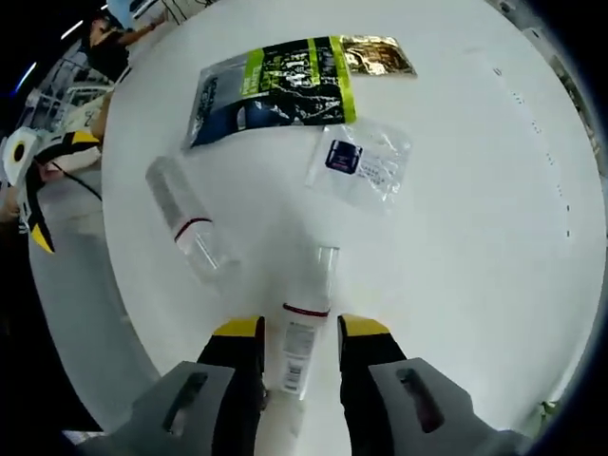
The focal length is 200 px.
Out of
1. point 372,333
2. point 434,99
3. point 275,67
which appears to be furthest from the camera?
point 275,67

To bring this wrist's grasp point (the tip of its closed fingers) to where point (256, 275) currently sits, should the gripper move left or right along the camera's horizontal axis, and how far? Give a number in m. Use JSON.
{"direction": "left", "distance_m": 0.045}

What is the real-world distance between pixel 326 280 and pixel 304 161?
8.6cm

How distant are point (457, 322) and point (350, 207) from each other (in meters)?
0.13

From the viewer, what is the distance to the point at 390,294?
0.13 meters

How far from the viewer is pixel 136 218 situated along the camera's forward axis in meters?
0.18

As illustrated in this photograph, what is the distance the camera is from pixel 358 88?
0.13 meters

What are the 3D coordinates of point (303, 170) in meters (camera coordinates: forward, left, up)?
(0.142, -0.002, 0.043)

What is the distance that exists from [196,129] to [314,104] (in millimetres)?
117

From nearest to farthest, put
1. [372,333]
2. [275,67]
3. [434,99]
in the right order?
[372,333], [434,99], [275,67]

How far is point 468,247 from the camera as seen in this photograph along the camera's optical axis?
0.11 meters

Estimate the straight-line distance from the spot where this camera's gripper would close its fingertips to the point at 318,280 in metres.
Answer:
0.02

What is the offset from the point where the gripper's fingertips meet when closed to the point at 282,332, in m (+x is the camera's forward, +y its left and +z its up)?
(0.015, 0.025, -0.024)

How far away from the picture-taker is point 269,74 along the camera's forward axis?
0.476 ft

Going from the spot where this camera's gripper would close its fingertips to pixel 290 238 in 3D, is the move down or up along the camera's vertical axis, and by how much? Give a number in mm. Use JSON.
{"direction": "up", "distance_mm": 49}

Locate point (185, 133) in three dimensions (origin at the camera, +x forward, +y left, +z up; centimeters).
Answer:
(16.9, 12.0, 10.1)

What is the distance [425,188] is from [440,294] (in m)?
0.08

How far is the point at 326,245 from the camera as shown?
13.7cm

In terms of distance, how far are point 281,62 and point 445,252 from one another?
0.713 feet

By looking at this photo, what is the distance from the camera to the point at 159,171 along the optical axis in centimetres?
14.0

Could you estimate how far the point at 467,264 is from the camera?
114mm

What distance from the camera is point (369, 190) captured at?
0.432ft

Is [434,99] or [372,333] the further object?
[434,99]

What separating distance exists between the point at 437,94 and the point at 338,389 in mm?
276

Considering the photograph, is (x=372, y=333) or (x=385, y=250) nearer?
(x=372, y=333)

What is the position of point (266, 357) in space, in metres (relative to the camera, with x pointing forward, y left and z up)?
(0.146, 0.029, -0.109)
